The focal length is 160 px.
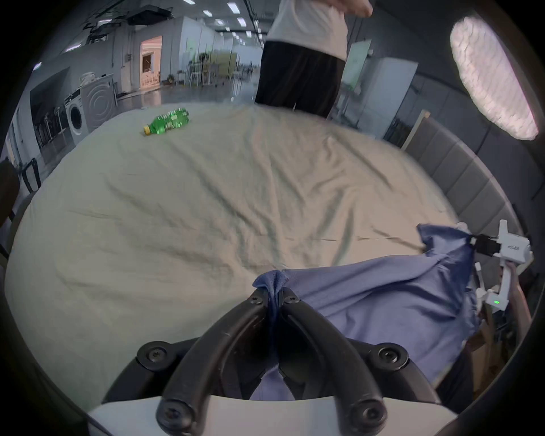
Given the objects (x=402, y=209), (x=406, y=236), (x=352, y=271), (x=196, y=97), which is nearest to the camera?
(x=352, y=271)

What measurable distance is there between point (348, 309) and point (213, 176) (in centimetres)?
31.2

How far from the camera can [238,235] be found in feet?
0.723

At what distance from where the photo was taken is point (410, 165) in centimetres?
71.7

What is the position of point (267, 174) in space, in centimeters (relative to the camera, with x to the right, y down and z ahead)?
(-1.1, -8.9, 31.8)

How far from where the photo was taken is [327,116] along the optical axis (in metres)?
0.750

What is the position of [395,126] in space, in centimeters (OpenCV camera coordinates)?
(215.7, -161.3, 198.8)

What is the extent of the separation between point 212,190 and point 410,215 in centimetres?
52.3

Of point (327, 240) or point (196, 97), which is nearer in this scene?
point (327, 240)

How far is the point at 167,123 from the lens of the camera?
389 millimetres

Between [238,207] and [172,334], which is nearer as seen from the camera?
[172,334]

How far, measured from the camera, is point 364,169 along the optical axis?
0.455 metres

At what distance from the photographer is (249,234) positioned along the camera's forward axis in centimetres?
22.5

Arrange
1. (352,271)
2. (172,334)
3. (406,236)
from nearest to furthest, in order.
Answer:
(172,334) → (352,271) → (406,236)

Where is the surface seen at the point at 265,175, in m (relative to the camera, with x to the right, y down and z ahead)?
(-0.015, -0.087, 0.315)

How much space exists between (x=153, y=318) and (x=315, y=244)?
0.791 ft

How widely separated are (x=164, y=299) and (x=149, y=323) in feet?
0.125

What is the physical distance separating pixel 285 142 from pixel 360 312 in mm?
445

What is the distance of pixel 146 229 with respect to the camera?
19.2 centimetres

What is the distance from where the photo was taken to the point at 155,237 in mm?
188

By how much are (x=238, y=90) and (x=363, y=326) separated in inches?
190.15

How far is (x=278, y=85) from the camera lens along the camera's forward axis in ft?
1.898

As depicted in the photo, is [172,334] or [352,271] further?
[352,271]
